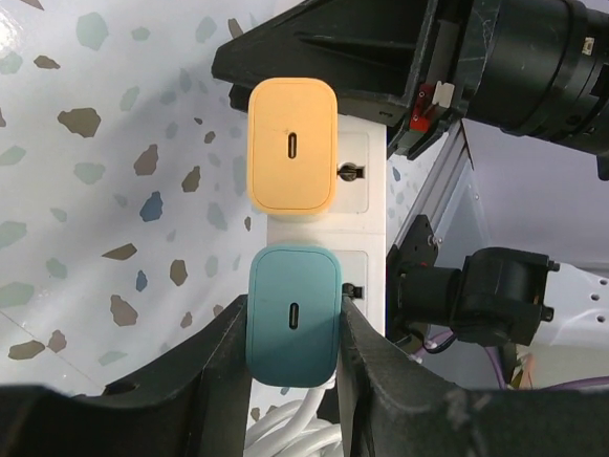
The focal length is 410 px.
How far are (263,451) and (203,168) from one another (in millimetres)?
167

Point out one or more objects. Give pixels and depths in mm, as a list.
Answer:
- teal plug (296, 305): 124 mm
- power strip (365, 194): 158 mm

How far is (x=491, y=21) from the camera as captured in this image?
14.9cm

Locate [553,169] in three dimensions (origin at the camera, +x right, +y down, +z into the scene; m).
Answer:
(0.369, -0.088, 0.590)

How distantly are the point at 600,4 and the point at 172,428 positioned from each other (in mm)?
574

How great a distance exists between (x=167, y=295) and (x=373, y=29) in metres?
0.18

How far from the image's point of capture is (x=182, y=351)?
0.09 meters

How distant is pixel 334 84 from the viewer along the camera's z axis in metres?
0.17

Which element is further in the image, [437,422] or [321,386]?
[321,386]

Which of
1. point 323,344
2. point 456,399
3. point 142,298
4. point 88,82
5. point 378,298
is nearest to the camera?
point 456,399

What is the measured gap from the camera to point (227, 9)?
10.89 inches

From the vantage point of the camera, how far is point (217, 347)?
0.316 feet

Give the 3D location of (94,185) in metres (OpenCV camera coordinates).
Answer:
(-0.107, -0.022, 0.212)

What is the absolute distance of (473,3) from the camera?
0.492 ft

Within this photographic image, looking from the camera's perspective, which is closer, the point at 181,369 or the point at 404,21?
the point at 181,369

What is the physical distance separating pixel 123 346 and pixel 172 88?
5.93 inches

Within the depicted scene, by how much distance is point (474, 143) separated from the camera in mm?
626

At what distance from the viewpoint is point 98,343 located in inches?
8.42
